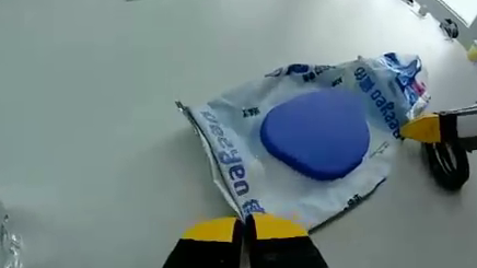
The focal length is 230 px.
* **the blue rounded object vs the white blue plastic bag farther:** the white blue plastic bag
